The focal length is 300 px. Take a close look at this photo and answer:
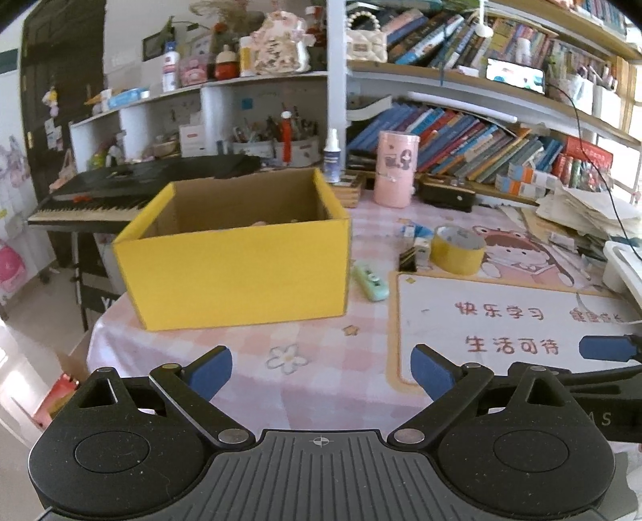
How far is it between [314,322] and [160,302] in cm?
17.6

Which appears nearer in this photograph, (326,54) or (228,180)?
(228,180)

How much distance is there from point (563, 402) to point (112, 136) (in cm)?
162.1

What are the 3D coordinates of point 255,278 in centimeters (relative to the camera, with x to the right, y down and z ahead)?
(-6.8, 0.2, 29.7)

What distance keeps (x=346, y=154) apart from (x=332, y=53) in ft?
0.926

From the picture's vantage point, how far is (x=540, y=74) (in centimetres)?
47.4

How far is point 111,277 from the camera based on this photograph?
1.290 metres

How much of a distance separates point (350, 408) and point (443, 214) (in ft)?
1.674

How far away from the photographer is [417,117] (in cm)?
70.1

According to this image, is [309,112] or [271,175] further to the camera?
[309,112]

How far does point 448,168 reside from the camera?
756mm

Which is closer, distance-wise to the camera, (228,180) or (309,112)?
(228,180)

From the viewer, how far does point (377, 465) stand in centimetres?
5.1

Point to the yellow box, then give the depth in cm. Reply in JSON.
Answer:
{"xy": [237, 256], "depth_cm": 27.9}

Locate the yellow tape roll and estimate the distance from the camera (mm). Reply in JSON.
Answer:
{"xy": [458, 248], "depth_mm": 405}

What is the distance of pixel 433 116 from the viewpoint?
27.11 inches

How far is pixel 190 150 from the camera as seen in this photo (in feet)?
2.931

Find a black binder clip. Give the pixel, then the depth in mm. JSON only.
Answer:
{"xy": [407, 256], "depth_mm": 439}

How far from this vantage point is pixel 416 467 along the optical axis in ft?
0.160

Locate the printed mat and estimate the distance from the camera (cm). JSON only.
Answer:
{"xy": [502, 321], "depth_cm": 33.3}

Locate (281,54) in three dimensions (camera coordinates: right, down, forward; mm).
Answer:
(-104, -553, 591)

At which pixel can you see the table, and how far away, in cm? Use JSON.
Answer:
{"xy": [321, 361], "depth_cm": 29.1}

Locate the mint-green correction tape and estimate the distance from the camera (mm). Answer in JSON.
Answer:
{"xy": [371, 279], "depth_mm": 380}
